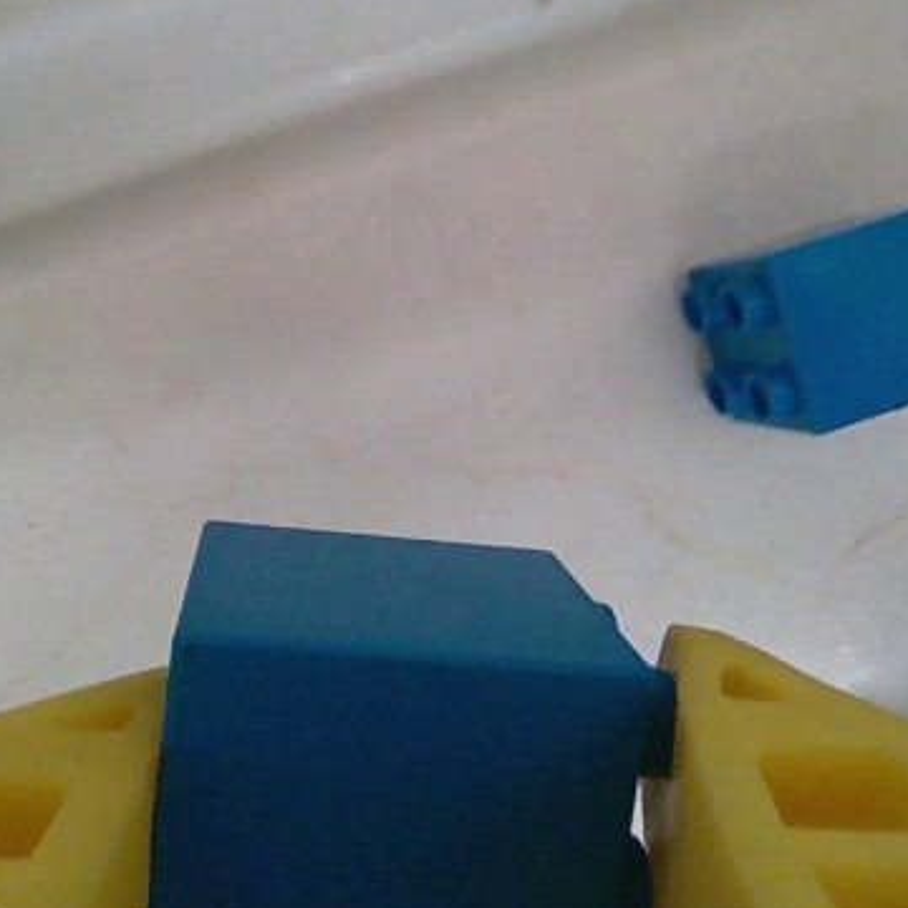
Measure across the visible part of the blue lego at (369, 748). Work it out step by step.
Physical size: about 3.8 cm
Endpoints: (164, 730), (649, 774)
Size in pixels = sqrt((649 - 164)^2 + (774 - 730)^2) = 487 px
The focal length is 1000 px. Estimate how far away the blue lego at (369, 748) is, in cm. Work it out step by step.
Depth = focal length * physical size / size in pixels = 1000 * 3.8 / 487 = 7.8 cm
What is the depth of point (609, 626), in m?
0.087
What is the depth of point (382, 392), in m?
0.186
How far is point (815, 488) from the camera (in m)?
0.197
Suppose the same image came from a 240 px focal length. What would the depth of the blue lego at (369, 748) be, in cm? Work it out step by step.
Depth = focal length * physical size / size in pixels = 240 * 3.8 / 487 = 1.9 cm
